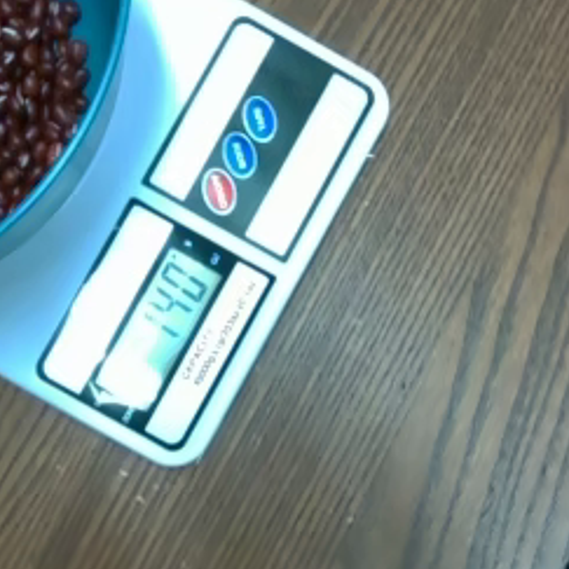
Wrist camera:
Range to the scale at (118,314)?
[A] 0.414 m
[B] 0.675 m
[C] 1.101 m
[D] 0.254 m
[D] 0.254 m
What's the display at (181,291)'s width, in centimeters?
2.0 cm
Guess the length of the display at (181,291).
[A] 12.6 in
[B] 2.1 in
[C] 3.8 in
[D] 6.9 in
[B] 2.1 in
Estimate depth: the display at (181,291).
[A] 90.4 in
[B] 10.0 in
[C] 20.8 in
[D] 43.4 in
[B] 10.0 in
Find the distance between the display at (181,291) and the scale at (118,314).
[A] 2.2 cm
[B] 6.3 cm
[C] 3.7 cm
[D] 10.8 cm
[A] 2.2 cm
